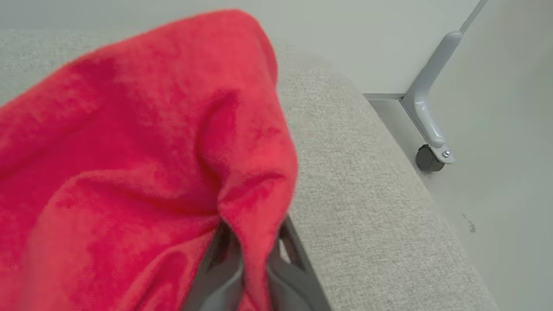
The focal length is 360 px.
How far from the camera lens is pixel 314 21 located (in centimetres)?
67.4

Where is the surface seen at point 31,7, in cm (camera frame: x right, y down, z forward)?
(-34.5, -21.0, 48.9)

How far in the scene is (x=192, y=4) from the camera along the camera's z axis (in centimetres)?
56.9

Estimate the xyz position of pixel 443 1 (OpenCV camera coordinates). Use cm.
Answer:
(31.7, -29.2, 74.0)

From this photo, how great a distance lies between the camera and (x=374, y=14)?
0.710m

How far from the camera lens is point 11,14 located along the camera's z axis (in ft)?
1.593

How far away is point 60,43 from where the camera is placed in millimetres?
259

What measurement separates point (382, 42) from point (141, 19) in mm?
472

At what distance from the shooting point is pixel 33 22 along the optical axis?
1.652 feet

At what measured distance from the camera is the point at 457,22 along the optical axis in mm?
789

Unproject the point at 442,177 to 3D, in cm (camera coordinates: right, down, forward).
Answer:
(32.1, 4.4, 72.9)

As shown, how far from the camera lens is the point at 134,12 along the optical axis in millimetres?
548

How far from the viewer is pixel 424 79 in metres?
0.861
